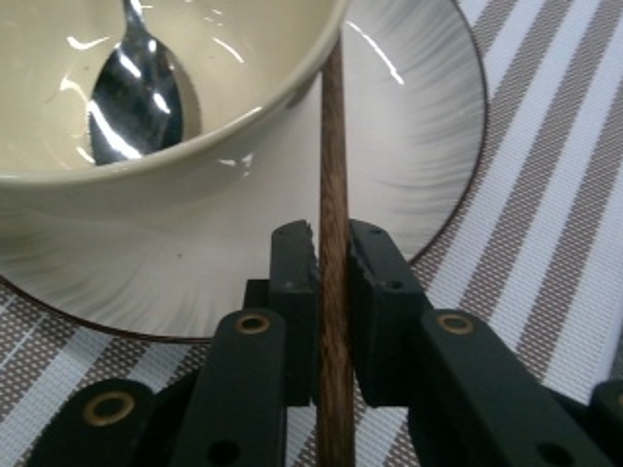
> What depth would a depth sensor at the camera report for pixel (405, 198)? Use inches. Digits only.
5.7
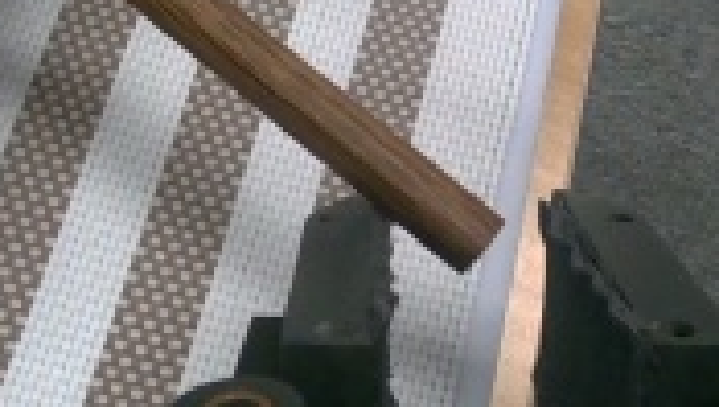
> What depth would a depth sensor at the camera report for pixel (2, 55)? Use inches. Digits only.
5.3
